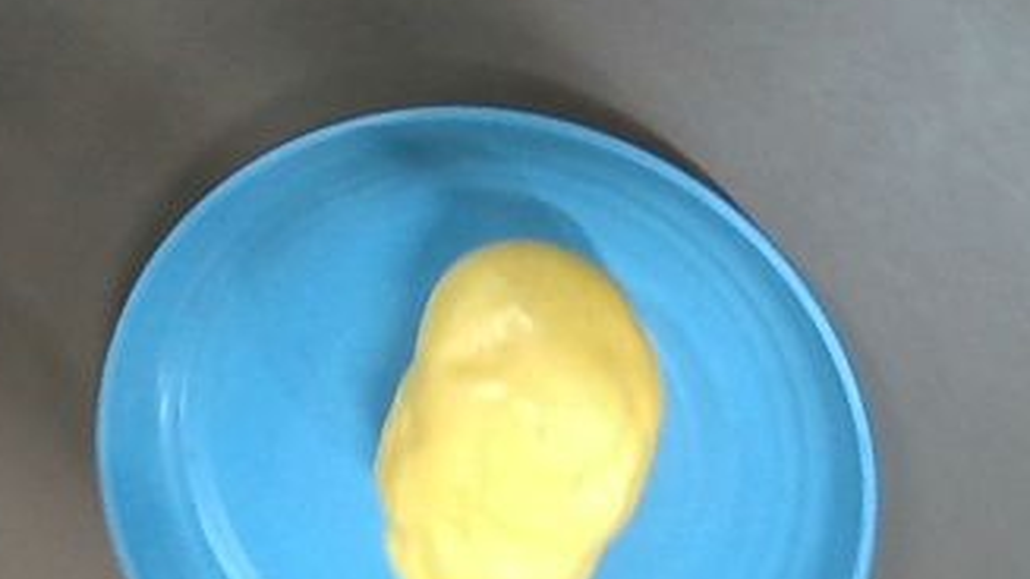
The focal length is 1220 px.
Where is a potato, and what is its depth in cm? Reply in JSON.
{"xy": [521, 423], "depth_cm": 27.0}
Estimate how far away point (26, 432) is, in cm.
35.8
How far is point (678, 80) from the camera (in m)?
0.292
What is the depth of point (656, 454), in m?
0.309
